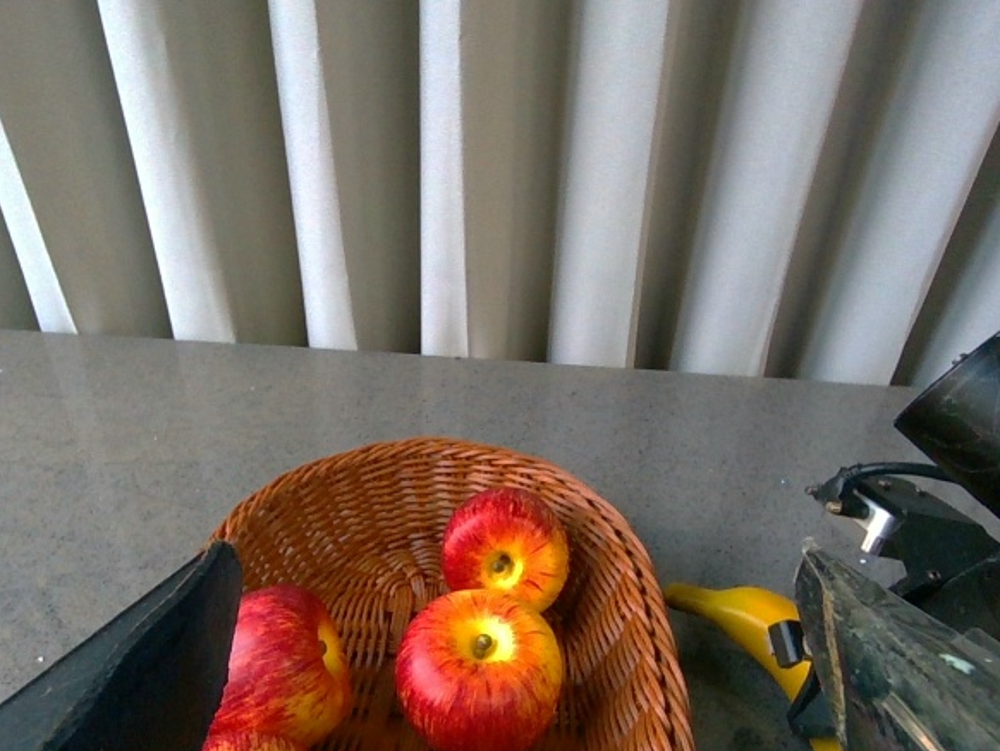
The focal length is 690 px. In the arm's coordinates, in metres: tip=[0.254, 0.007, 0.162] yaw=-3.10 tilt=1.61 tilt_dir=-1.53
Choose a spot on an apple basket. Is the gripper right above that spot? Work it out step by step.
Apple basket: pixel (349, 525)
Going straight down, the gripper lands: below the image
Offset right in the image ~ -0.065 m
Offset up in the image ~ 0.267 m
Image right, in the arm's axes = (cos(yaw), sin(yaw)) = (cos(-3.10), sin(-3.10)) = (-0.999, -0.042)
Image up, in the arm's axes = (-sin(yaw), cos(yaw)) = (0.042, -0.999)
Move = offset right * image right + offset up * image up = -0.065 * (-0.999, -0.042) + 0.267 * (0.042, -0.999) = (0.076, -0.264) m
Target = tip + move = (0.254, 0.007) + (0.076, -0.264) = (0.330, -0.257) m
Length of the move = sqrt(0.076**2 + (-0.264)**2) = 0.275 m
Lined up (within 0.02 m)? 0.275 >= 0.02, so no
